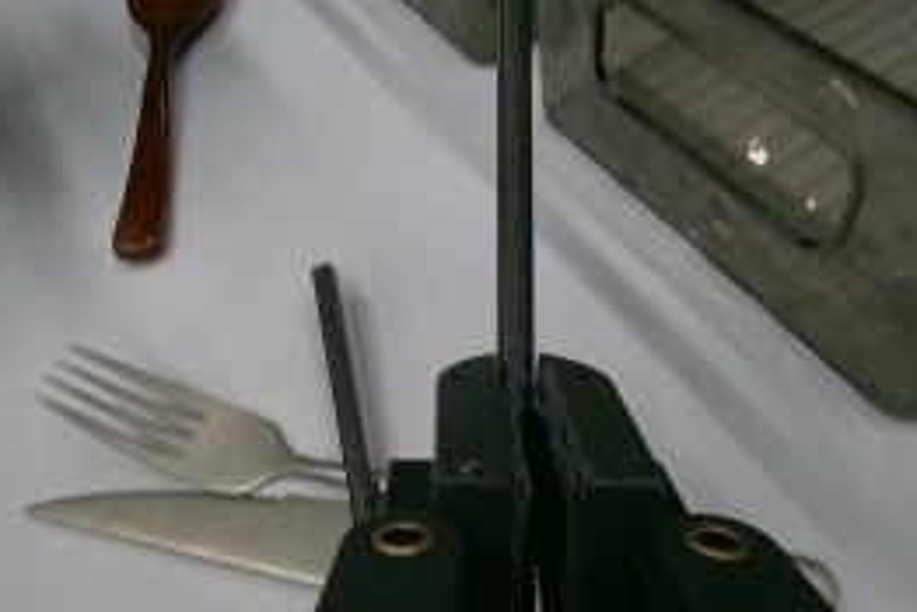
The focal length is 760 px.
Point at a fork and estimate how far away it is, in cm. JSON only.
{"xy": [197, 438], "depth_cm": 20.5}
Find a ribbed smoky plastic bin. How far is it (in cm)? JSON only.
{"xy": [887, 110], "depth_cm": 13.3}
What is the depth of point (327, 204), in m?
0.248
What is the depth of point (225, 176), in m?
0.264
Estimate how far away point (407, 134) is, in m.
0.261
